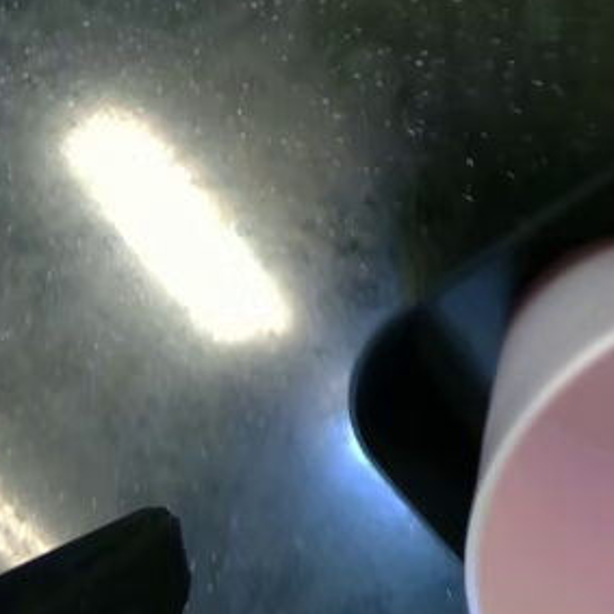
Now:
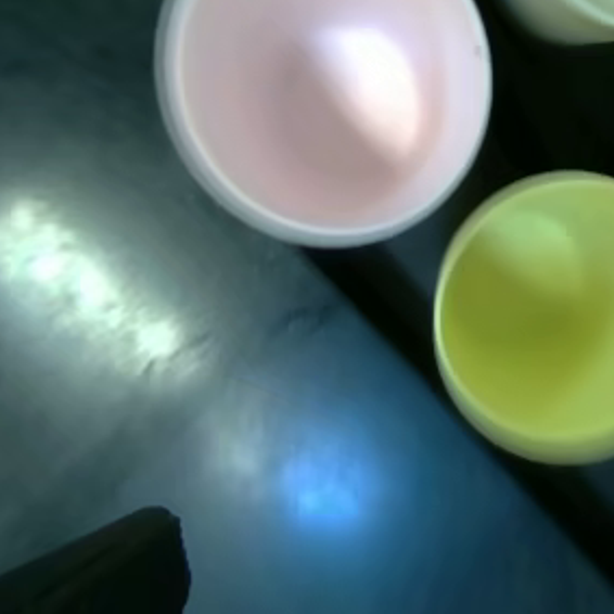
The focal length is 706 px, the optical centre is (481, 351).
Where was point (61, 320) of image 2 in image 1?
hidden
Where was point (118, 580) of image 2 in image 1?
on the gripper
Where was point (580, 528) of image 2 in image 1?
out of view
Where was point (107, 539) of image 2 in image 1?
on the gripper
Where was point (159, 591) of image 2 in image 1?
on the gripper
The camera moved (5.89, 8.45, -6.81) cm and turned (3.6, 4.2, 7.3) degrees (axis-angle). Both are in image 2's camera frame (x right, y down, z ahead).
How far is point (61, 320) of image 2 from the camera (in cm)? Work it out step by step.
In image 1: hidden, so can't triangulate
Estimated depth ≈ 24.1 cm
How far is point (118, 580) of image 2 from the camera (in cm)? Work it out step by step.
In image 1: it moves with the camera, so can't triangulate
Estimated depth ≈ 8.1 cm
